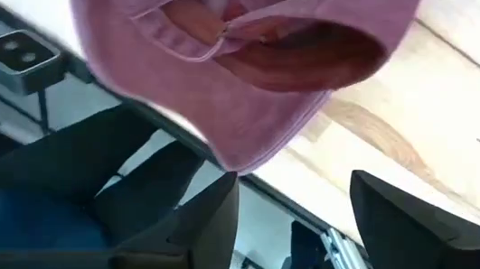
My fingers vs the hat located at x=232, y=48: how far apart, left to right?
A. 0.04 metres left B. 0.04 metres right
=> A. 0.04 metres left
Please estimate how far the hat located at x=232, y=48 lies ahead of the gripper tips along its pointing axis.
A. 0.06 metres B. 0.17 metres C. 0.28 metres D. 0.10 metres
=> D. 0.10 metres
Say whether I should move up or down, in my camera's view, to point at the hat located at x=232, y=48.
A. down B. up
=> B. up
